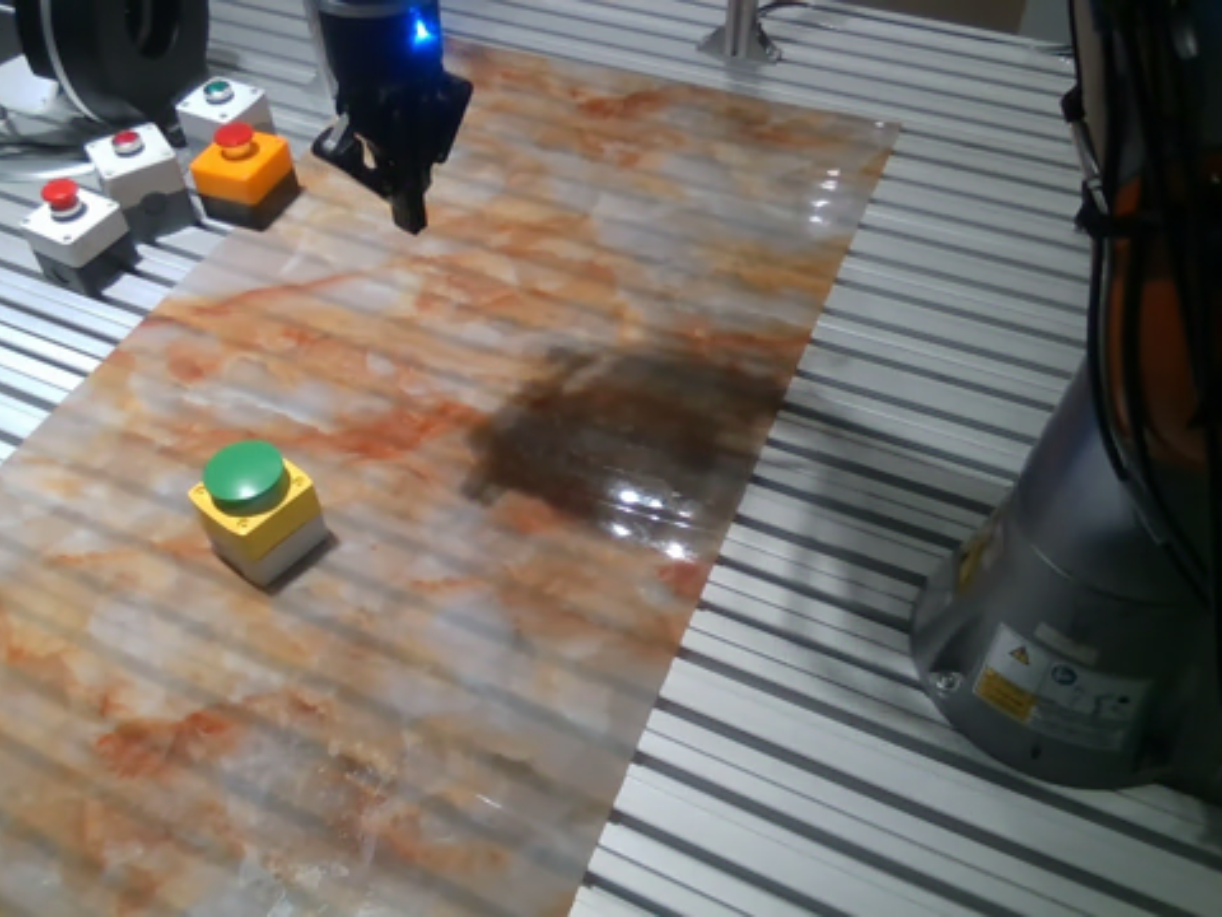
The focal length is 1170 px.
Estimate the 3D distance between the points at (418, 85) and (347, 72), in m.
0.057
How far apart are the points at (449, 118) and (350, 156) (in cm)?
9.1
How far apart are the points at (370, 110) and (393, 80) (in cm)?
3.2
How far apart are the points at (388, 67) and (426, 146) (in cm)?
8.2
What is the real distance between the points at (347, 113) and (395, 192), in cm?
7.2
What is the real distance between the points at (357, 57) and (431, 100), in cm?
6.9
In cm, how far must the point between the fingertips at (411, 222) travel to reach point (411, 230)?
1.4
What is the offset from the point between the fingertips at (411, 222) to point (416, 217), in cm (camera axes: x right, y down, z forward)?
0.6, -0.1, -1.5
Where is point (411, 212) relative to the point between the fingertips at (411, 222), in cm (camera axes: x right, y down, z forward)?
0.3, -0.2, -2.3
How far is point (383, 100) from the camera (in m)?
0.749
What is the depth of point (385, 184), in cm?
78.5
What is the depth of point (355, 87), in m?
0.730
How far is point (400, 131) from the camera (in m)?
0.766
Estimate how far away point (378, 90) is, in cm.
74.2
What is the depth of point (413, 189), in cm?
82.3
